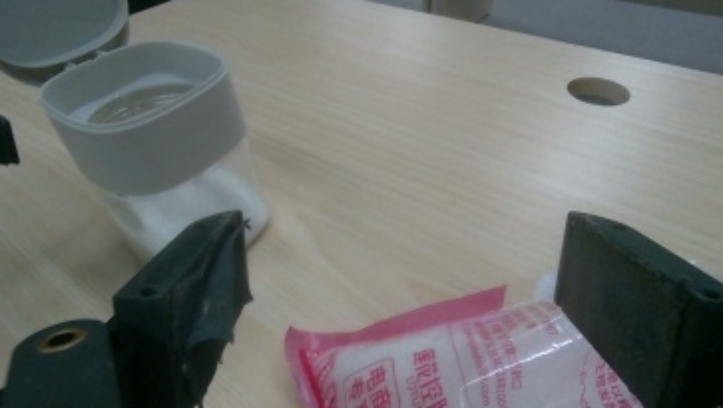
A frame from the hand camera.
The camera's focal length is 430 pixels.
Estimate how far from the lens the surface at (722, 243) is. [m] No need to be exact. 0.24 m
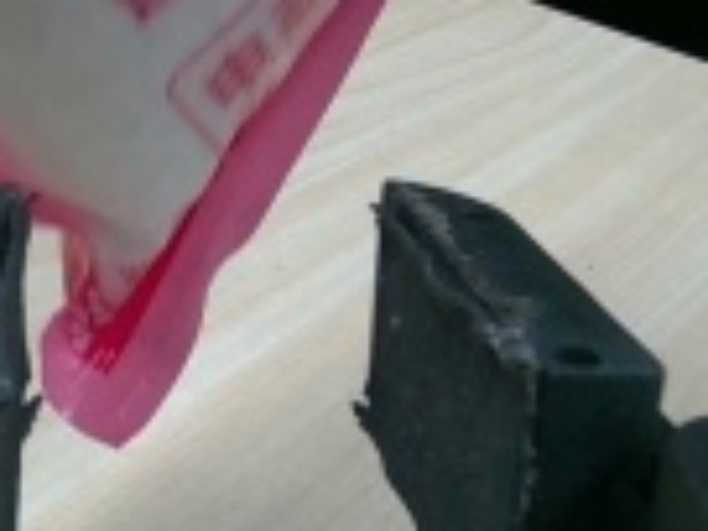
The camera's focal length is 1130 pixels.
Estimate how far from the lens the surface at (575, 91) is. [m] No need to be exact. 0.36 m
